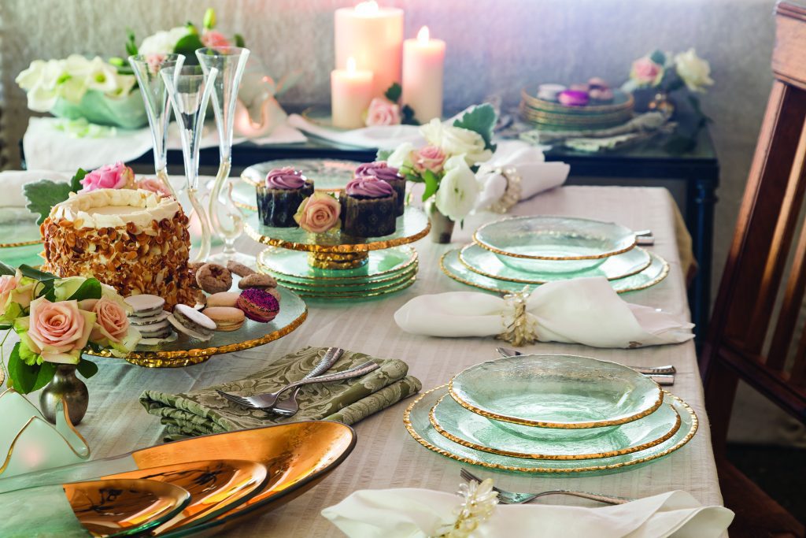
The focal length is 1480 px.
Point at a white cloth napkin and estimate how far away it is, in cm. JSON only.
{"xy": [549, 315], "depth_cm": 181.2}
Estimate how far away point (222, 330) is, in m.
1.71
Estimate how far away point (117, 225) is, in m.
1.65
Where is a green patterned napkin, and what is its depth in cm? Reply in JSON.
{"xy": [275, 376], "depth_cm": 165.1}
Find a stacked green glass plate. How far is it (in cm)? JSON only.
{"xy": [551, 415], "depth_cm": 155.9}
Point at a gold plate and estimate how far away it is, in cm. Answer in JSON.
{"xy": [222, 339], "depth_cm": 168.9}
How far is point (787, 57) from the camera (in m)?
2.30
